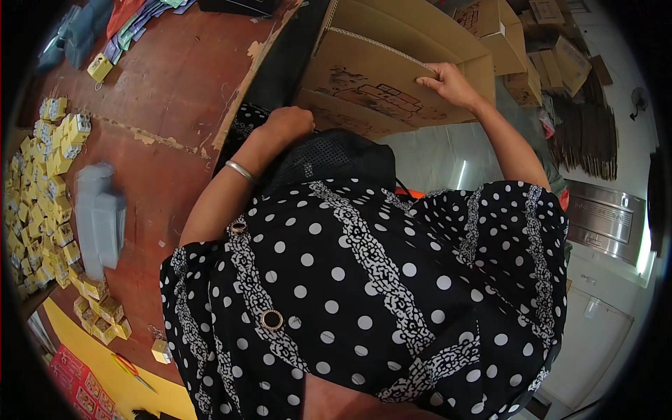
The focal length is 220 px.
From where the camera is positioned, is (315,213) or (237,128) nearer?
(315,213)

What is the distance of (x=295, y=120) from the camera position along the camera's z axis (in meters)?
0.332

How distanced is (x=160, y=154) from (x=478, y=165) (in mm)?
1778

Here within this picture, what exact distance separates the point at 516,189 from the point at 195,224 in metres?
0.477

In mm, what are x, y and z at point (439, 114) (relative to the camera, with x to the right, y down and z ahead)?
(282, -237, 498)

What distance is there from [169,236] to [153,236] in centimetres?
3.8

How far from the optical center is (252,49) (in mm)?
277

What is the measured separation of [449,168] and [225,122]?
4.459 ft

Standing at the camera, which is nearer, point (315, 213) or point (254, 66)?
point (315, 213)

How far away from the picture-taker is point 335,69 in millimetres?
403

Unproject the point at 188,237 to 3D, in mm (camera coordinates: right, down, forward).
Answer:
(-204, 49, 250)

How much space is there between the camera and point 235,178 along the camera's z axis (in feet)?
0.902

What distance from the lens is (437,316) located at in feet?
0.420

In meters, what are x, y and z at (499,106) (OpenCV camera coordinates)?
(1.511, -0.884, 1.416)

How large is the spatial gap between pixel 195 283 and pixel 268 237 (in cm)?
12.7

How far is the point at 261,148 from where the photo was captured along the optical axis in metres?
0.290

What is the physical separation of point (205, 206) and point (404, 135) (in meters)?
1.110

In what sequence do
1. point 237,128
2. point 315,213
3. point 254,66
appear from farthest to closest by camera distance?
point 237,128 → point 254,66 → point 315,213

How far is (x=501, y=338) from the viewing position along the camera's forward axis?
0.313ft

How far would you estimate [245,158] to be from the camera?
0.283 m

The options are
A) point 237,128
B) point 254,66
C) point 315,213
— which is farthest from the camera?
point 237,128

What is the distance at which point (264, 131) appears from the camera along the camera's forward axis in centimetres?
29.8
